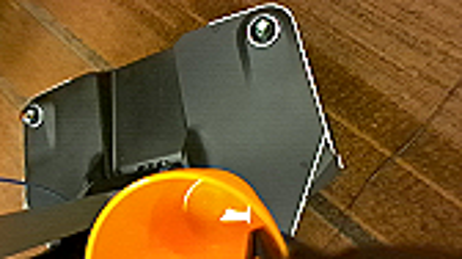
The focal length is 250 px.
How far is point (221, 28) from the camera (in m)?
0.451
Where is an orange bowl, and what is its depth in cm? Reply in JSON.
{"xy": [182, 216], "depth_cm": 16.0}
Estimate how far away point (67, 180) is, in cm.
52.1
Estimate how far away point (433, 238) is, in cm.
56.5
